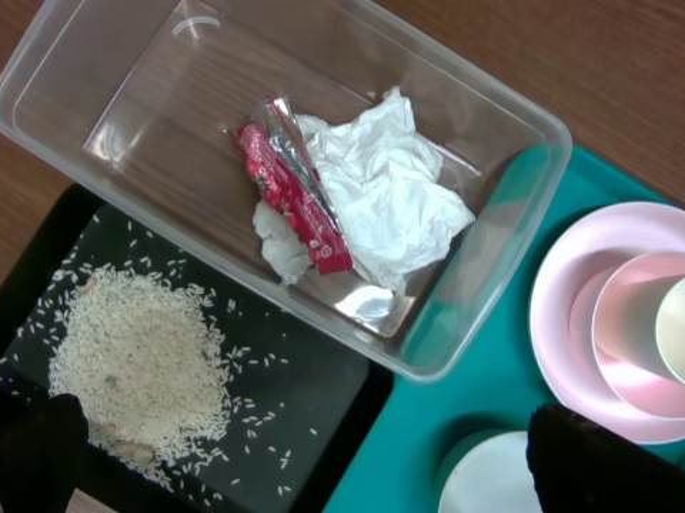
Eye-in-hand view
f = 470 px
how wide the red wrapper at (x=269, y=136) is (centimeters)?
3.9
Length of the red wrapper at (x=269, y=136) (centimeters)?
12.1
